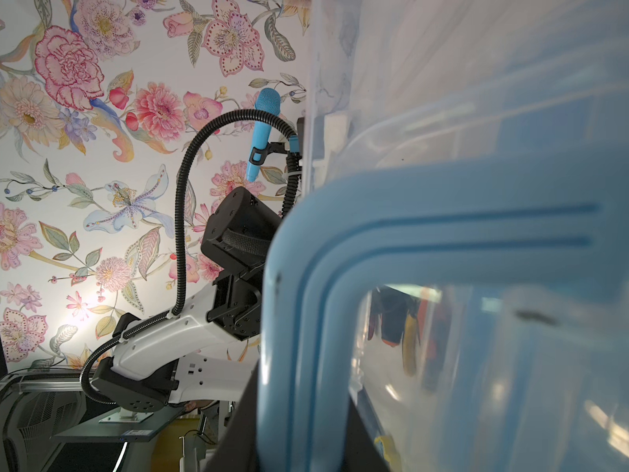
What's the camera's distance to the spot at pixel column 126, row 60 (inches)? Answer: about 22.9 in
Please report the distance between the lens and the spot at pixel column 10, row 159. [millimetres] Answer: about 587 mm
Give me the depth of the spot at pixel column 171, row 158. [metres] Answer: about 0.660 m
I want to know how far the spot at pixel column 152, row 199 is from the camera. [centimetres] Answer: about 67.8 cm
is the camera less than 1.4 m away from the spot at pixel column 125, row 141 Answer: yes
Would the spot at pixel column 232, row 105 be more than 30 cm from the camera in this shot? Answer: yes
